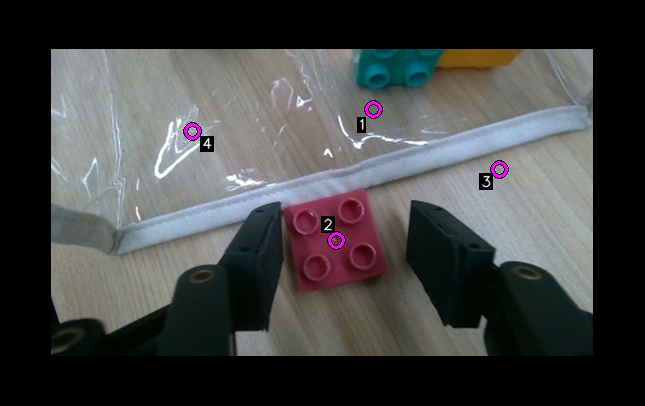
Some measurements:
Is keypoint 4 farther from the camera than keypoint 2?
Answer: yes
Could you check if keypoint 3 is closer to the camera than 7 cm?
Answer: no
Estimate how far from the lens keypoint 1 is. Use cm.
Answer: 12.0
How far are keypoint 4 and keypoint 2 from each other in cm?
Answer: 7.9
